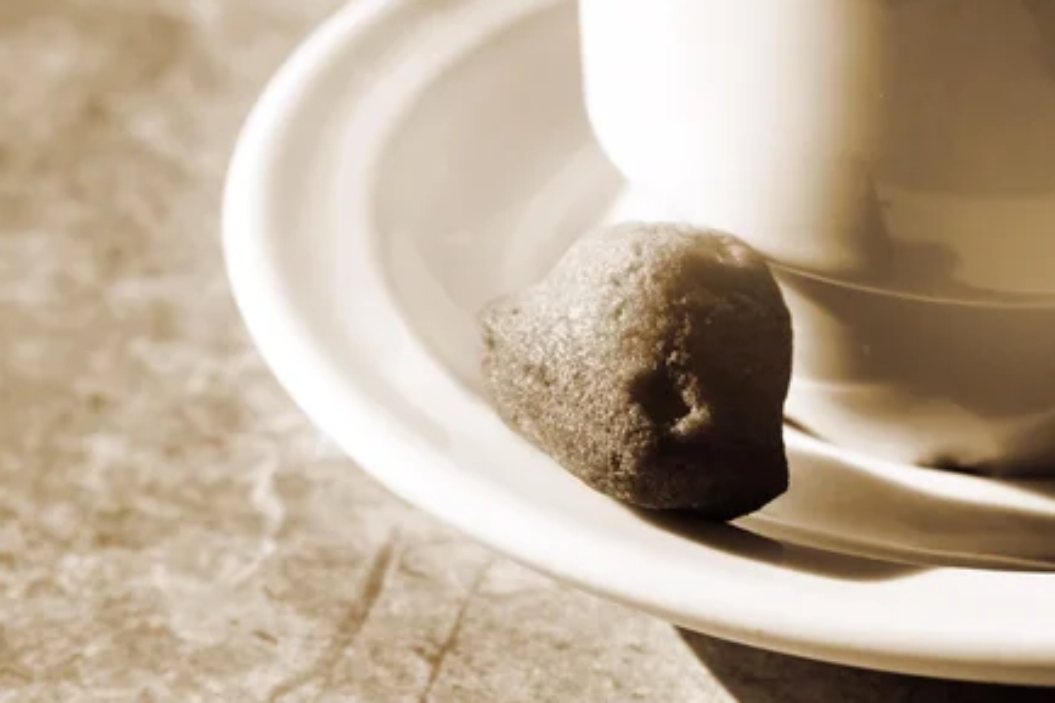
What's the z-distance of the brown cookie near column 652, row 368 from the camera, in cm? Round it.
25 cm
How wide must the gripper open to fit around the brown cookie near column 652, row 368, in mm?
28 mm
